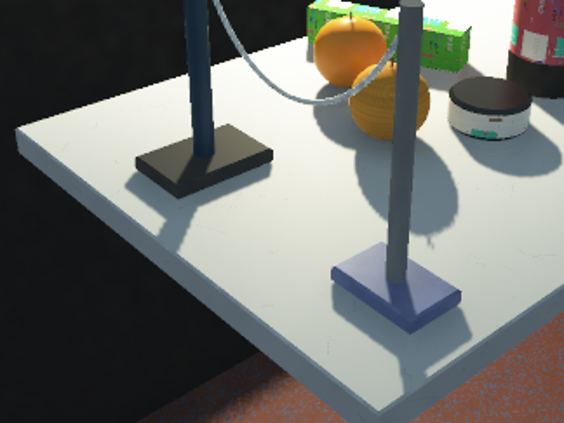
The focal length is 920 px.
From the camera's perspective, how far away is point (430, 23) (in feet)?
3.410

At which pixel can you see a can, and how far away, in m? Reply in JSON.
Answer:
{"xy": [490, 108], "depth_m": 0.880}

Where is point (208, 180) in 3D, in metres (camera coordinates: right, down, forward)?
(-0.065, -0.028, 0.826)

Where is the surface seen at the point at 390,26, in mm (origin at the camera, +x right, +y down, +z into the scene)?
(125, -212, 1042)

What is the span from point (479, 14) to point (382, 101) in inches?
15.92

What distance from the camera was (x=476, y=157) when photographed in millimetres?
871

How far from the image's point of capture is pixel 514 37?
0.973 m

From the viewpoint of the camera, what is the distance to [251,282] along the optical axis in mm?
715

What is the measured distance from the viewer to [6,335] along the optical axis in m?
1.366

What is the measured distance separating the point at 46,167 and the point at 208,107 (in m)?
0.185

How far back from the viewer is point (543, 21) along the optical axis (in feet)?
3.058

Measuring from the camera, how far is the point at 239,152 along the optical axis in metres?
0.855

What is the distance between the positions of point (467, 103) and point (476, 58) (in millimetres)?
199

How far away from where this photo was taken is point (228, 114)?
95.2 cm
